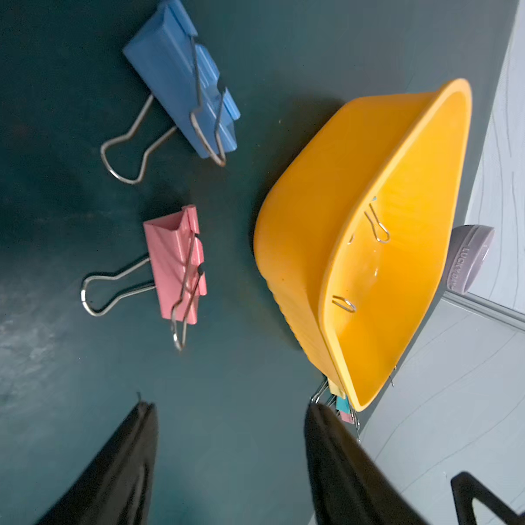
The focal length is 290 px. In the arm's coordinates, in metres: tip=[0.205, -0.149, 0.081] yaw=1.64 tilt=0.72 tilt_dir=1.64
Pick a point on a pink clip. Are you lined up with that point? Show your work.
Pink clip: at (176, 264)
Going straight down, the gripper lands at: (133, 308)
Offset right in the picture ≈ 0.019 m
Offset up in the picture ≈ 0.023 m
Picture right, in the arm's axes = (cos(yaw), sin(yaw)) = (cos(1.64), sin(1.64)) = (-0.069, 0.998)
Picture up, in the arm's axes = (-sin(yaw), cos(yaw)) = (-0.998, -0.069)
Move = offset right × picture right + offset up × picture up = 0.019 × (-0.069, 0.998) + 0.023 × (-0.998, -0.069) = (-0.024, 0.017) m
New position = tip + move = (0.205, -0.149) + (-0.024, 0.017) = (0.181, -0.132) m
Length of the move = √((-0.024)² + 0.017²) = 0.029 m
Lined up (within 0.02 m)? 0.029 ≥ 0.02, so no
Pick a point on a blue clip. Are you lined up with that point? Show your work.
Blue clip: at (180, 77)
Going straight down, the gripper lands at: (133, 308)
Offset right in the picture ≈ 0.028 m
Offset up in the picture ≈ 0.093 m
Picture right, in the arm's axes = (cos(yaw), sin(yaw)) = (cos(1.64), sin(1.64)) = (-0.069, 0.998)
Picture up, in the arm's axes = (-sin(yaw), cos(yaw)) = (-0.998, -0.069)
Move = offset right × picture right + offset up × picture up = 0.028 × (-0.069, 0.998) + 0.093 × (-0.998, -0.069) = (-0.095, 0.022) m
New position = tip + move = (0.205, -0.149) + (-0.095, 0.022) = (0.110, -0.127) m
Length of the move = √((-0.095)² + 0.022²) = 0.098 m
Lined up (within 0.02 m)? 0.098 ≥ 0.02, so no
